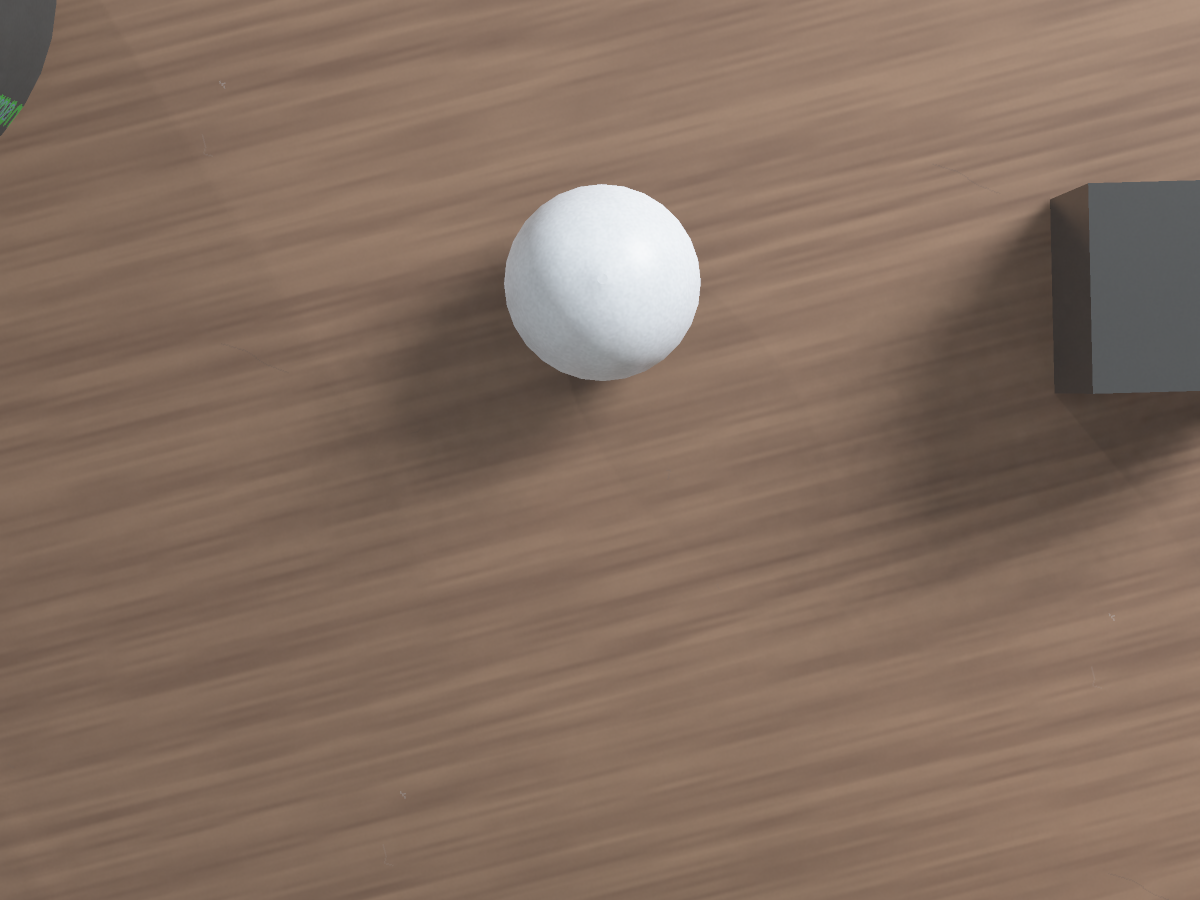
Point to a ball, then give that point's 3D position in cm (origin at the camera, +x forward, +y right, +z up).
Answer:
[602, 282], at (48.4, 0.0, 3.3)

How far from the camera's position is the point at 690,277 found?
1.622 feet

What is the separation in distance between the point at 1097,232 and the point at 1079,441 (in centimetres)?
5.9

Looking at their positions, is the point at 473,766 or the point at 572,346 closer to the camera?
the point at 572,346

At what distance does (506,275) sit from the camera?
1.639 feet

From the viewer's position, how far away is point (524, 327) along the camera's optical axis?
49.6cm

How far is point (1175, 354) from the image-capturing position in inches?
19.02

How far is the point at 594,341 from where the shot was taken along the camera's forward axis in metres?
0.488

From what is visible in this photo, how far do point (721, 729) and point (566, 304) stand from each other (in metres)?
0.102

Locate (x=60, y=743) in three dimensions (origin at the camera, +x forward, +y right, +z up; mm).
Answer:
(526, -114, -62)

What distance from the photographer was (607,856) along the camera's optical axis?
1.728ft

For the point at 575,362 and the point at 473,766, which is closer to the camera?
the point at 575,362

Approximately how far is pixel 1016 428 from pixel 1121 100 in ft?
0.238

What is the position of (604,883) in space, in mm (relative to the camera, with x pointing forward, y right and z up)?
(527, 1, -92)

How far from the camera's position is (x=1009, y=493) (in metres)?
0.525

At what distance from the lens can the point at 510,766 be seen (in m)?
0.526

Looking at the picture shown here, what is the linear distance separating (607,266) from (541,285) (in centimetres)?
1.4
